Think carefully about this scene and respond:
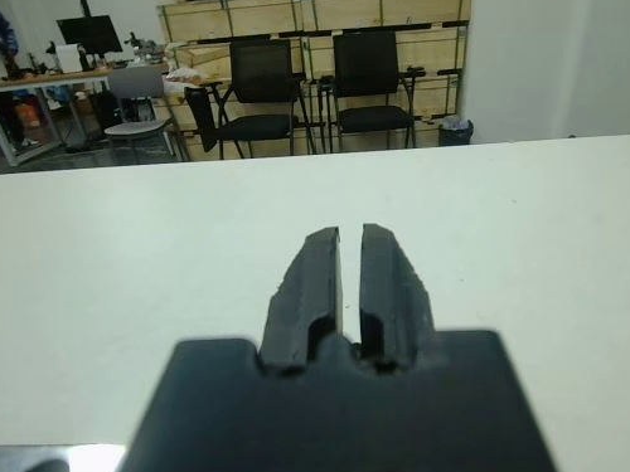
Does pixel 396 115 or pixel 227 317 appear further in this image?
pixel 396 115

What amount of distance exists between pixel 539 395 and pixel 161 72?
3760 mm

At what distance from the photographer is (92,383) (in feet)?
0.858

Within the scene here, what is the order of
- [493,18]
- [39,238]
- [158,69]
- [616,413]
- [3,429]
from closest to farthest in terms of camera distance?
[616,413] < [3,429] < [39,238] < [493,18] < [158,69]

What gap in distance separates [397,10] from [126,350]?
3.364m

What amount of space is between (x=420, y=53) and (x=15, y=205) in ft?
10.284

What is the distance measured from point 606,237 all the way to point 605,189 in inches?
5.20

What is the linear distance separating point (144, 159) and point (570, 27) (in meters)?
3.373

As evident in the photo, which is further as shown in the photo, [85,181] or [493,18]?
[493,18]

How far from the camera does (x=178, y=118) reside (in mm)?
3355

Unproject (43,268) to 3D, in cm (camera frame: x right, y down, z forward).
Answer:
(-28.1, 3.5, 41.2)

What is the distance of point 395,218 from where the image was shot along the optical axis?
0.427 metres

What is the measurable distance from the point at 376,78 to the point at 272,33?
1256mm

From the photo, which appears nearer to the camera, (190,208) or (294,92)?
(190,208)

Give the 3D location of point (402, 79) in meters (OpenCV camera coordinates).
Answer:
(0.693, -1.233, 2.950)

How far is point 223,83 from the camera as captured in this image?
329.7 centimetres

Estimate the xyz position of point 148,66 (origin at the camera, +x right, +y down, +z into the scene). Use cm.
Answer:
(-137.0, -140.3, 327.1)

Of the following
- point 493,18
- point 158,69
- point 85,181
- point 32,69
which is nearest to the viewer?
point 85,181

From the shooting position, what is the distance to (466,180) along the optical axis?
50.6 cm

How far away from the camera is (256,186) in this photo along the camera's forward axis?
567 millimetres

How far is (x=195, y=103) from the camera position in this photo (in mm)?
2901

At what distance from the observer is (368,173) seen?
571 mm

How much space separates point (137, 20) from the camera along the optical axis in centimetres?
405.9
